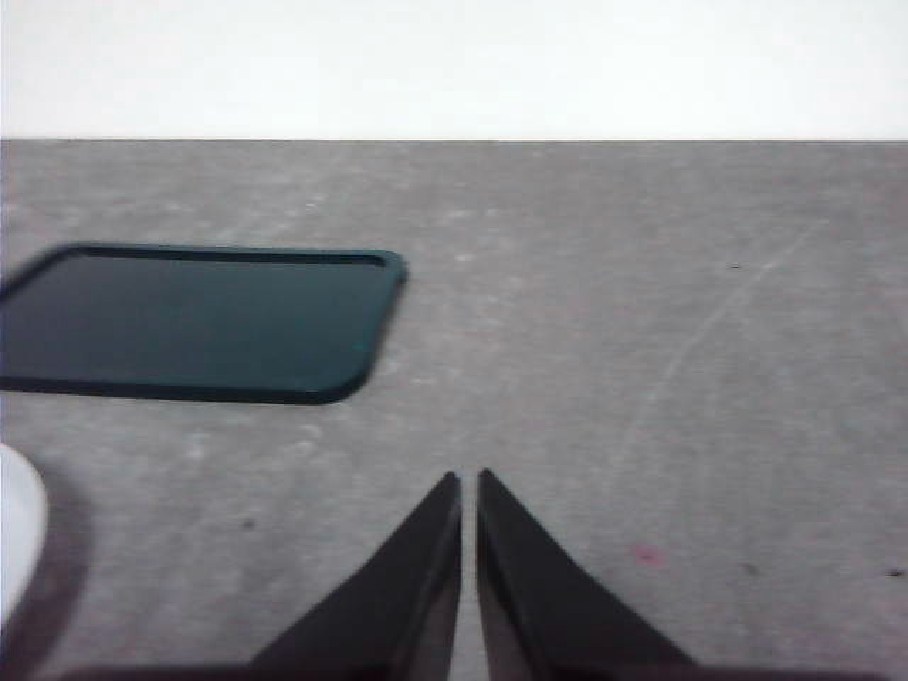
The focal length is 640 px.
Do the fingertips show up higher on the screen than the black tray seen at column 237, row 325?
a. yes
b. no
b
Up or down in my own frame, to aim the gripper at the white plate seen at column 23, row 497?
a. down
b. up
a
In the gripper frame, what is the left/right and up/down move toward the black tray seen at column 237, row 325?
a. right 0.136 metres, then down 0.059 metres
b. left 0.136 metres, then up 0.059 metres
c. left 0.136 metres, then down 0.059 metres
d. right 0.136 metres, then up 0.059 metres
c
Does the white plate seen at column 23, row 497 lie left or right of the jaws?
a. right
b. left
b
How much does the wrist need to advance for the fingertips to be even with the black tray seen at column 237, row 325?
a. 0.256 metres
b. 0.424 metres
a
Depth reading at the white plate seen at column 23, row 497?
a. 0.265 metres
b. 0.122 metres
a
